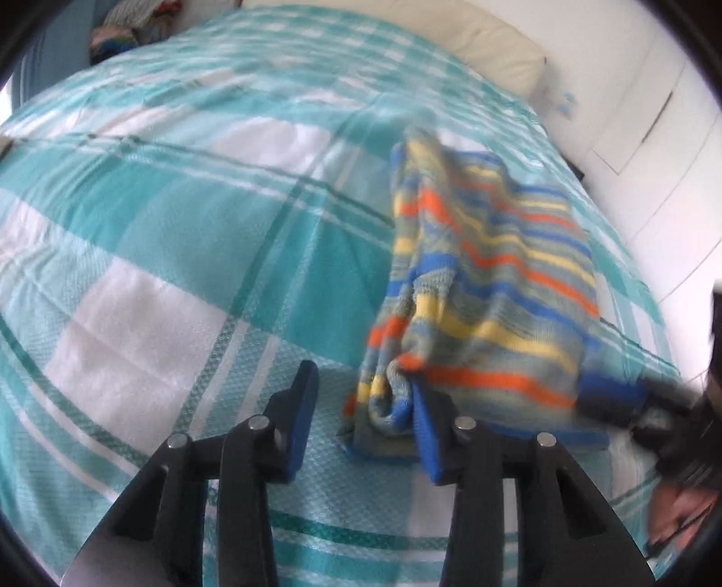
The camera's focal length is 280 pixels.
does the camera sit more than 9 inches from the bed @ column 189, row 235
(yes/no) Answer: no
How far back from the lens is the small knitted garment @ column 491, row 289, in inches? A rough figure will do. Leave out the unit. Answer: 5
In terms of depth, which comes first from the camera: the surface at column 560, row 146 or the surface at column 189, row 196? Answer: surface at column 189, row 196
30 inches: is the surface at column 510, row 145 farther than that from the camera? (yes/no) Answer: no
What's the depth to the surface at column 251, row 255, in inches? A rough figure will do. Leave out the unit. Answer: 5
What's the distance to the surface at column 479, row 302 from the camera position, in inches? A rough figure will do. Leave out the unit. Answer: 5
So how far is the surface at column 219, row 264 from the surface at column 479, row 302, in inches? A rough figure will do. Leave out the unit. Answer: 5
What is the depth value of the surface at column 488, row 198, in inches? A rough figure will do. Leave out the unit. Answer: 7
